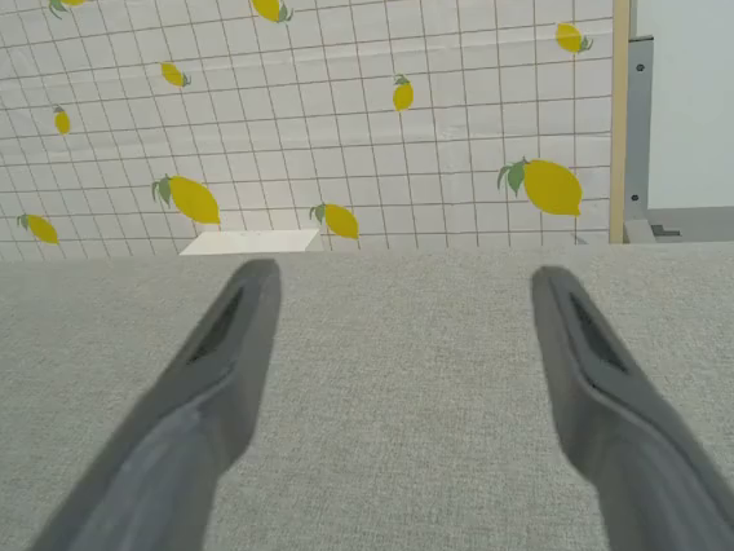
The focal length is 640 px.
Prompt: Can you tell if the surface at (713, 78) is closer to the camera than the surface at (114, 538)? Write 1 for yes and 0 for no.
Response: 0

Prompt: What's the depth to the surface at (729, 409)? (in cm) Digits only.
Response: 27.8

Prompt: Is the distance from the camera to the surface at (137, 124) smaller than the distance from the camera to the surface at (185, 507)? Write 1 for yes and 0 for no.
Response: 0

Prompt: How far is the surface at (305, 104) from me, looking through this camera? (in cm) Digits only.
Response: 93.7

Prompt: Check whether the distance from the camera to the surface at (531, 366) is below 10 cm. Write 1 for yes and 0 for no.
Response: 0

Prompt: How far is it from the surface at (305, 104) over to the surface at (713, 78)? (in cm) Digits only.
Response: 61.9

